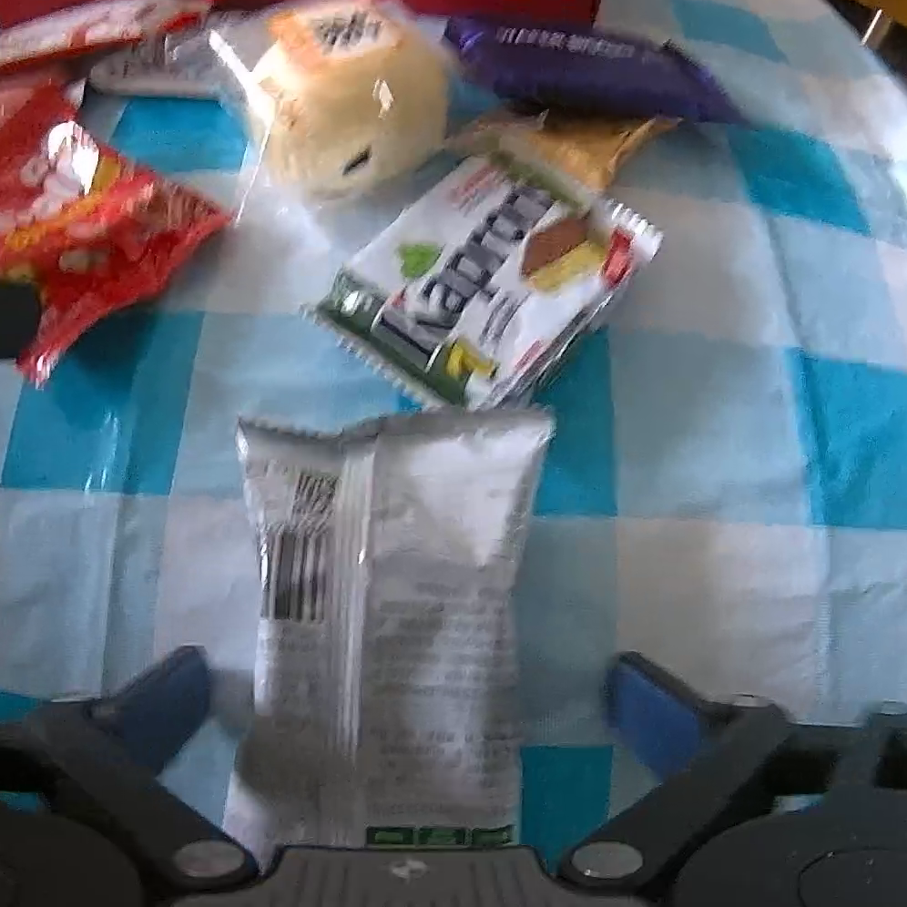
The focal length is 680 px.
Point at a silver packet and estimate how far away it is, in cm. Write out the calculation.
Pixel: (391, 586)
Opposite edges: (259, 622), (514, 630)
Apparent span = sqrt((514 - 259)^2 + (630 - 622)^2) = 255 px
Actual span: about 5.1 cm
Depth = focal length * actual span / apparent span = 680 * 5.1 / 255 = 13.6 cm
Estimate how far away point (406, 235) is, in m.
0.165
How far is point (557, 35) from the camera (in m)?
0.194
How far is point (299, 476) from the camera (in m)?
0.141
